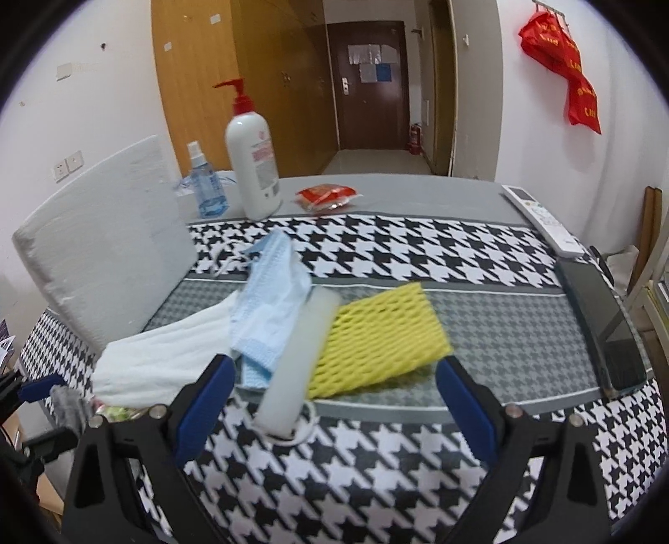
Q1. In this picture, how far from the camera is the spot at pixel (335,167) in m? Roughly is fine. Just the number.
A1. 2.8

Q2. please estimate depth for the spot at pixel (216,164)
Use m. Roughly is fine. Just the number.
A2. 1.3

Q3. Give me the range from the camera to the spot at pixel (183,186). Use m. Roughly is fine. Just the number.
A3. 1.3

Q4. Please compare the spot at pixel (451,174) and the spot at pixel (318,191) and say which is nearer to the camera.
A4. spot at pixel (318,191)

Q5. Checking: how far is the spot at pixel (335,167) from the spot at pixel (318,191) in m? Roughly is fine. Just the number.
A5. 2.8

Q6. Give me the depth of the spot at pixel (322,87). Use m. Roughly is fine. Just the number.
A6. 2.4

